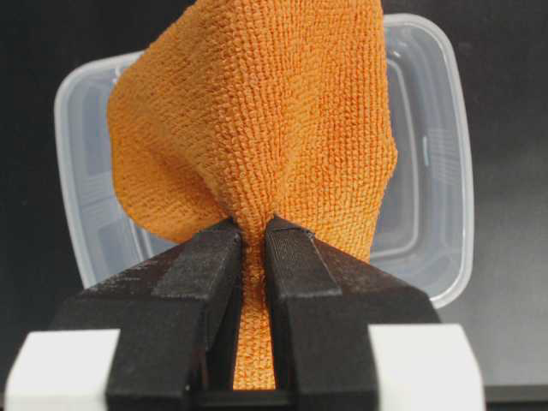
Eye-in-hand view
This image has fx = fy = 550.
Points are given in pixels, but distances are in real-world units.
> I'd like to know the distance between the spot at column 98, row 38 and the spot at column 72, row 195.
3.8 inches
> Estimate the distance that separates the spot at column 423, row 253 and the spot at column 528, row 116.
3.7 inches
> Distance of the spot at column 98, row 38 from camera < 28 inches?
yes
